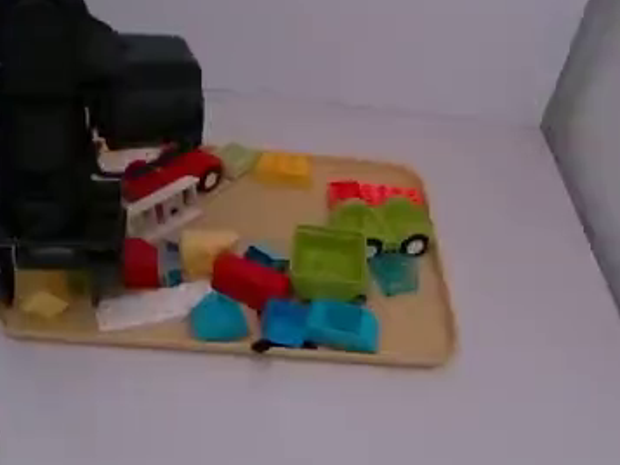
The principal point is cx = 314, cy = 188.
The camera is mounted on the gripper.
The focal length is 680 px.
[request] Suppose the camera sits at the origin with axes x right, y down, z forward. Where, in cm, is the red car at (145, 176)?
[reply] [-16.3, -1.2, 65.4]
